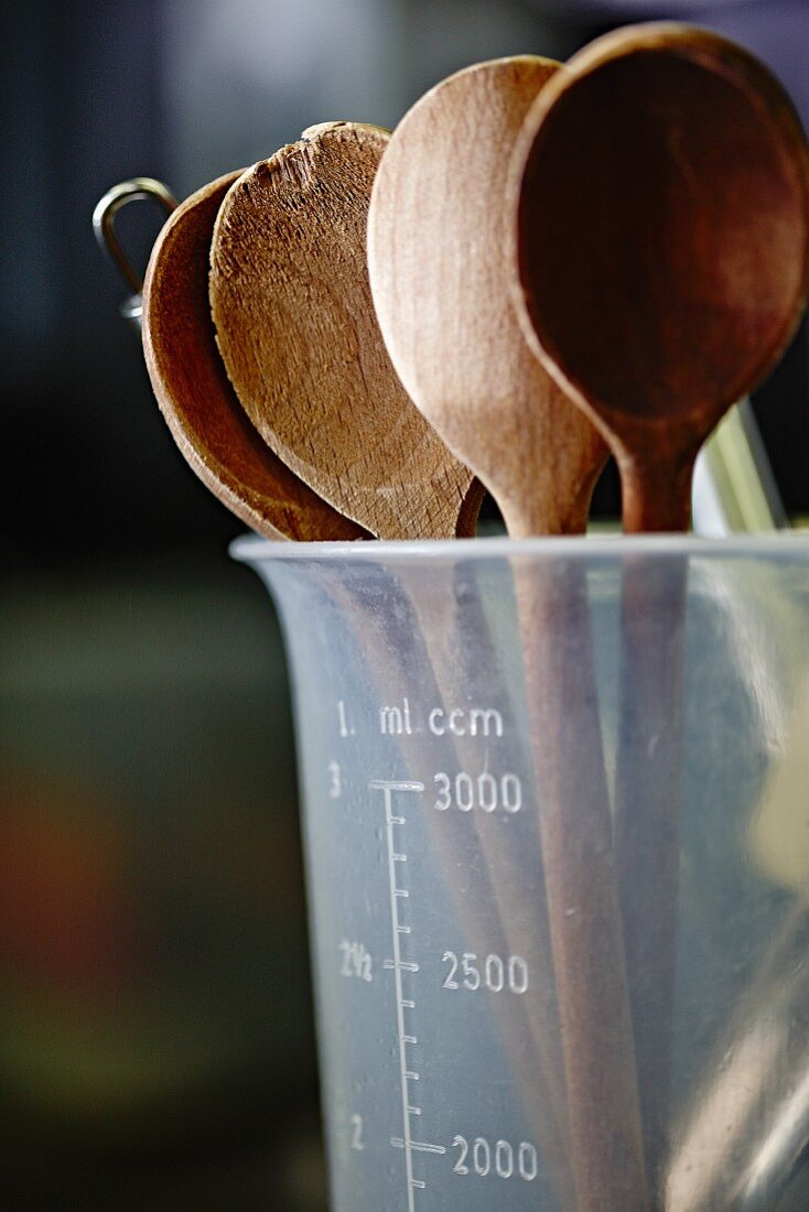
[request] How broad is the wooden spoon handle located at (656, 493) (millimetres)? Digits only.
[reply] 14
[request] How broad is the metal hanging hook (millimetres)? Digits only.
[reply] 18
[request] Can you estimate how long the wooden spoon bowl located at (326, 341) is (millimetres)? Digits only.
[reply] 76
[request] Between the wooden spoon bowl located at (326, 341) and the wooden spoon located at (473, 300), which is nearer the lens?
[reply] wooden spoon
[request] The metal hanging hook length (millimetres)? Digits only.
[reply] 31
